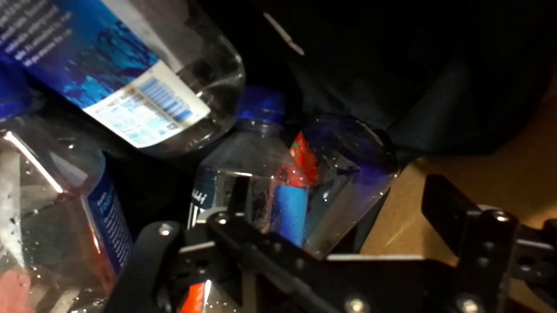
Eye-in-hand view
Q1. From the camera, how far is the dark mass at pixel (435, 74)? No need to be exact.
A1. 161 millimeters

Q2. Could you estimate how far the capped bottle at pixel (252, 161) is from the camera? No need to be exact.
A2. 170 millimeters

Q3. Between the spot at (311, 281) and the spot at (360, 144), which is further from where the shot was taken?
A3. the spot at (360, 144)

